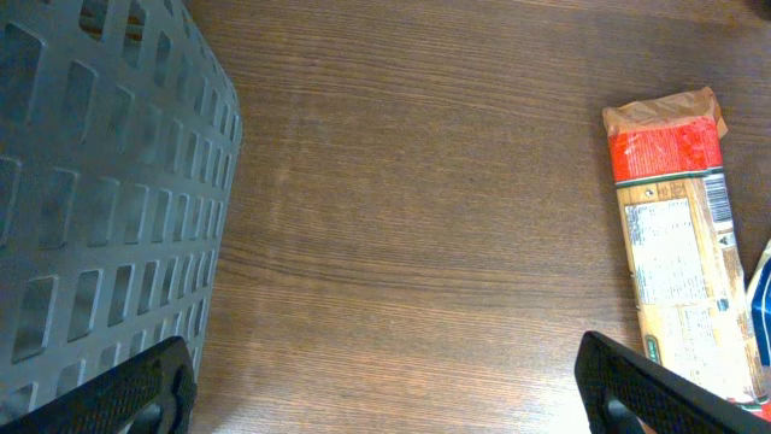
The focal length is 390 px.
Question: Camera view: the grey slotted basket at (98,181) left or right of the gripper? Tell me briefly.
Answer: The grey slotted basket at (98,181)? left.

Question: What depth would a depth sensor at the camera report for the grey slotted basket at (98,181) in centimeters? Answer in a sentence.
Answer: Its depth is about 16.7 cm.

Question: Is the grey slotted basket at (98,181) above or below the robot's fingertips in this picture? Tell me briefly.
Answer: In the picture, the grey slotted basket at (98,181) is above the robot's fingertips.

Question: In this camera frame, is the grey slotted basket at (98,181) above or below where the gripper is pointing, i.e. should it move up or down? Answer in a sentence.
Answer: Nudge it up.

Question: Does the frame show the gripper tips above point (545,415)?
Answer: Yes.

